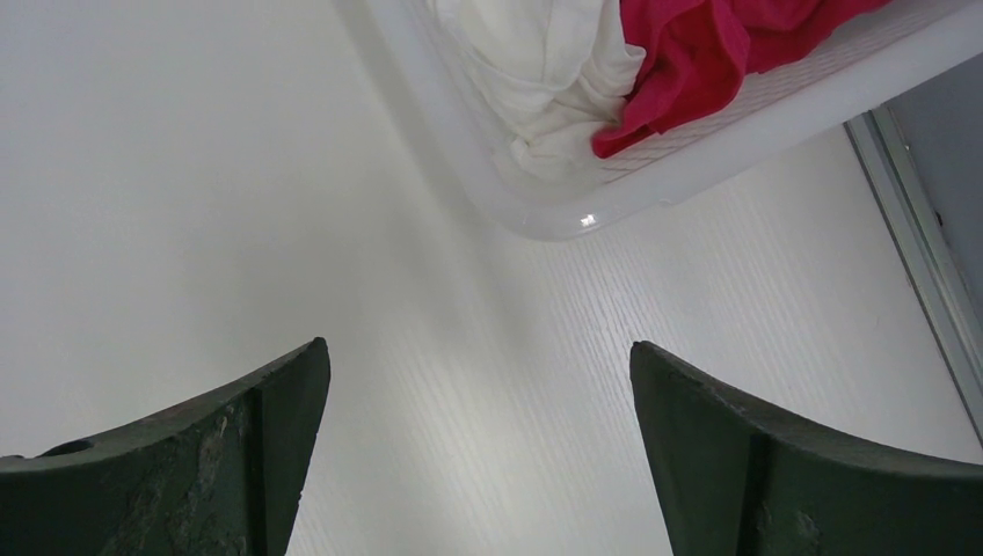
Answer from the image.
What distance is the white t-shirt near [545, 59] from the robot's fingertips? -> ~14.4 cm
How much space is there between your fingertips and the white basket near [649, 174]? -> ~9.5 cm
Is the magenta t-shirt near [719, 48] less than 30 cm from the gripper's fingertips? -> yes
